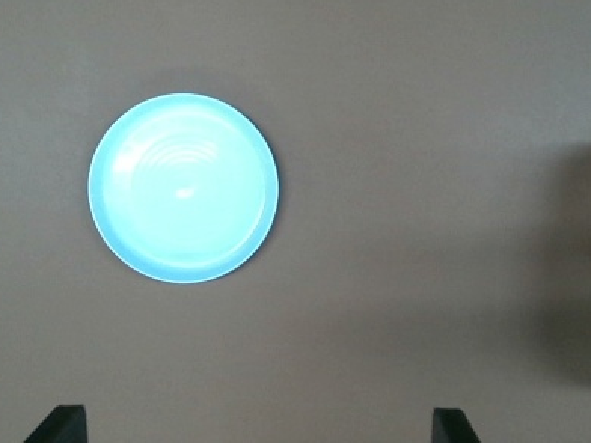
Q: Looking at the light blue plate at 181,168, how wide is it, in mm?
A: I'd estimate 185 mm.
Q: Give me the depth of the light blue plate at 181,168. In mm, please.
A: 579 mm, roughly.
